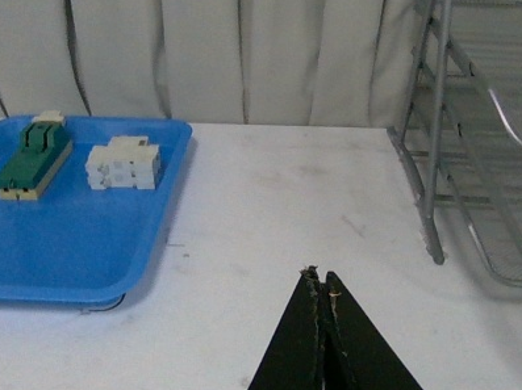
If the robot picked up the white terminal block at column 122, row 163, would it need to carry it left or right to reach the green-and-cream block at column 36, row 160?
A. left
B. right
A
Is the white terminal block at column 122, row 163 more than 0.1 m wide?
A. No
B. Yes
A
Is a finger opening of 0.04 m too small for the green-and-cream block at column 36, row 160?
A. Yes
B. No
A
